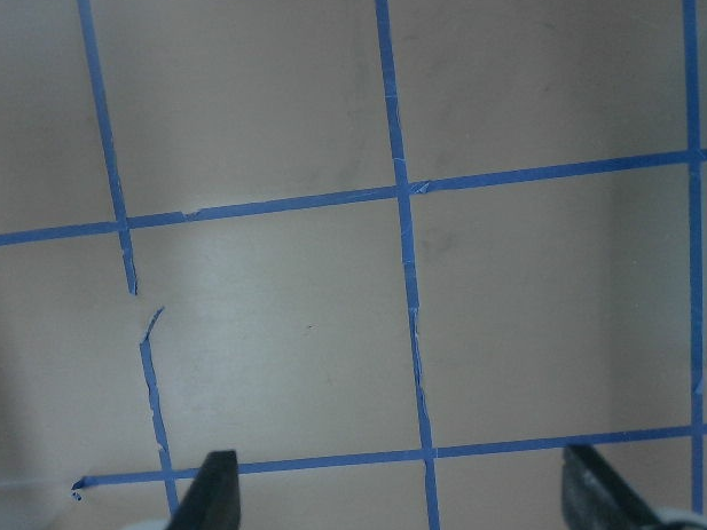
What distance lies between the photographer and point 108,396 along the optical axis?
49.7 cm

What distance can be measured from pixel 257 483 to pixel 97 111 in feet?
1.19

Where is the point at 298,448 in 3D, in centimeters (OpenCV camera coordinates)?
(-5.1, 17.0, 49.5)

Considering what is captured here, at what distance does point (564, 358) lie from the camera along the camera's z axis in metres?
0.47

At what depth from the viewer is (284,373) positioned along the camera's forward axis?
19.03 inches

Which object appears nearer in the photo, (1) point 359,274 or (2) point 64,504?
(1) point 359,274

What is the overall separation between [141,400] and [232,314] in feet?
0.40

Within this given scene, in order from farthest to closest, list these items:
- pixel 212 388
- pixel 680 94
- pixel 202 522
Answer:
pixel 212 388 → pixel 680 94 → pixel 202 522

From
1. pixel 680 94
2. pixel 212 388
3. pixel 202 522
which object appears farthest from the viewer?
pixel 212 388

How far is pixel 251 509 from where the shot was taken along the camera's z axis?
51.0cm

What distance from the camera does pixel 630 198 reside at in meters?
0.44

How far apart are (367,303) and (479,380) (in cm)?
12.2

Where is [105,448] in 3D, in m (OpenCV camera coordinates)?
(-0.235, 0.174, 0.506)

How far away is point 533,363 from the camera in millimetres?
468

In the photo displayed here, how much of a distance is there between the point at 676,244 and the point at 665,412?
151 mm

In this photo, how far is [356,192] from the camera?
0.45 m

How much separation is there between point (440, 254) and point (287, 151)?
0.16 metres

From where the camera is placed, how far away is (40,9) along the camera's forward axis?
0.44 m

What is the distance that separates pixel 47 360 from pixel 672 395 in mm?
565

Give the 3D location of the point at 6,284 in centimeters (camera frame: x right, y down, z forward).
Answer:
(-31.5, 1.8, 48.3)

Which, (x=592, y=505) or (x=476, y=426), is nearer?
(x=592, y=505)

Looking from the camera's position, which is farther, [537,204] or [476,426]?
[476,426]

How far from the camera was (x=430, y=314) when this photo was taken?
18.35 inches
